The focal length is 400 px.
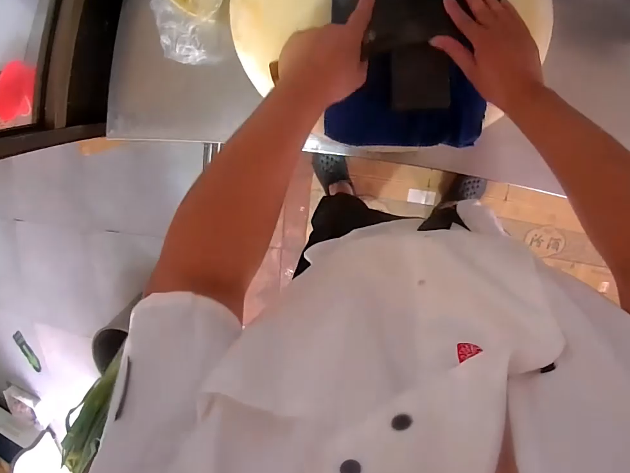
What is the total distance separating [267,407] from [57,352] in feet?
7.756

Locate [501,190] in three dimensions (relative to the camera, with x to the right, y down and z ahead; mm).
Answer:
(727, -194, 1425)

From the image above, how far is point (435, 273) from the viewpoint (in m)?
0.328

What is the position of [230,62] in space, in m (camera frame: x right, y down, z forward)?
(-0.150, -0.287, 0.601)

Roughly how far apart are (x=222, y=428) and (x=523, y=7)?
1.975ft

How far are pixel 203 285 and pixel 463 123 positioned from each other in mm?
400

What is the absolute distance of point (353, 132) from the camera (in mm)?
515

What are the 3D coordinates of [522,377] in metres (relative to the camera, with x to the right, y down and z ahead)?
(0.128, 0.088, 0.210)

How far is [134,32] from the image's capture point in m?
0.596

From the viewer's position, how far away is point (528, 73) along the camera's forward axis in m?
0.381

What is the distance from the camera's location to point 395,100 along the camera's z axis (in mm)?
473

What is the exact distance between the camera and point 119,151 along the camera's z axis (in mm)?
1544

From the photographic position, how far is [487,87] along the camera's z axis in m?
0.409

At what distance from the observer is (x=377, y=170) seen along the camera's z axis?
54.33 inches

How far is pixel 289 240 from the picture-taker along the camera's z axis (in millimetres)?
1484
